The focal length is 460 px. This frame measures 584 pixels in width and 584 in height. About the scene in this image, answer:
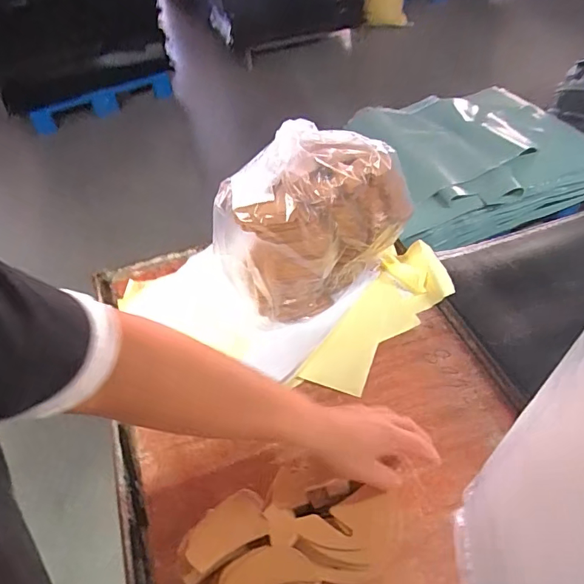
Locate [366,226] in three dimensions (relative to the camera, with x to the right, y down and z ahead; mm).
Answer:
(97, -85, 607)

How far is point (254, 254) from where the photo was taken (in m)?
0.575

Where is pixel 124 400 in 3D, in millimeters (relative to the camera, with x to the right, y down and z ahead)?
(-124, 80, 341)

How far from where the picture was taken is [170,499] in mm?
545

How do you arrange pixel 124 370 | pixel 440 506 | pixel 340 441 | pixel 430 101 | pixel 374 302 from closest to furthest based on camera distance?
pixel 124 370 → pixel 340 441 → pixel 440 506 → pixel 374 302 → pixel 430 101

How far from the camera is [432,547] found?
0.494 m

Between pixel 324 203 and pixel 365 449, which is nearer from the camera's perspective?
pixel 365 449

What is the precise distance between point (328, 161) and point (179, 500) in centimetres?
43.8

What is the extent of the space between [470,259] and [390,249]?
62.0cm

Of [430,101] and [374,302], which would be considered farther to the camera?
[430,101]

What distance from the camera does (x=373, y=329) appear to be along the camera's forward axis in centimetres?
67.1

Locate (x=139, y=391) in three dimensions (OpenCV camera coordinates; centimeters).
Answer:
(-11.2, 7.3, 34.1)

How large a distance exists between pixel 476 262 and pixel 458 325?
668 millimetres

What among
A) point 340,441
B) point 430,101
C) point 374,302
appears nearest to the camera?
point 340,441

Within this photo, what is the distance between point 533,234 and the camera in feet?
4.245

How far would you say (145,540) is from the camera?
0.523 m

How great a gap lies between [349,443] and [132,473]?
0.316 metres

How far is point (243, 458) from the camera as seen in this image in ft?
1.868

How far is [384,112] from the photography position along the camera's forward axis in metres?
1.800

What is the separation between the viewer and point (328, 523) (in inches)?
17.04

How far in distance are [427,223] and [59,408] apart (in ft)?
4.309

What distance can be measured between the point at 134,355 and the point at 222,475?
280 mm

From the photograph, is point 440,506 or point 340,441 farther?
point 440,506
